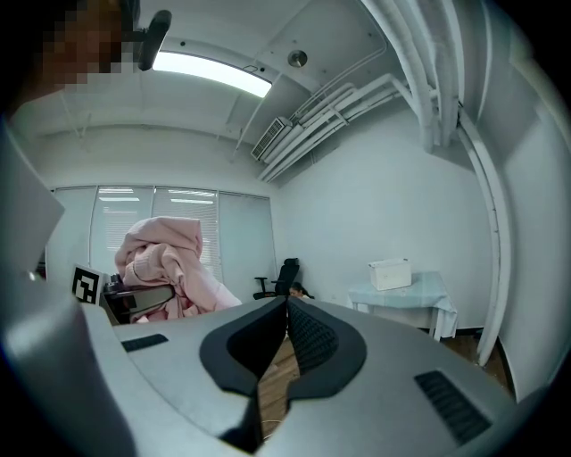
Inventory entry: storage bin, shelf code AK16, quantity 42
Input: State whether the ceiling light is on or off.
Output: The ceiling light is on.
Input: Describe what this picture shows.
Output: A wide-angle view past a gripper's dark jaws shows a white-walled room with a heap of pink fabric on the left, a black office chair, a cloth-covered table holding a white box, and pipes along the ceiling.
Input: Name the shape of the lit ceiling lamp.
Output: A long, narrow rectangle
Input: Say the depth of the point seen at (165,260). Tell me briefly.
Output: Close to 0.17m.
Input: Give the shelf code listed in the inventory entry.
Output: The shelf code is AK16.
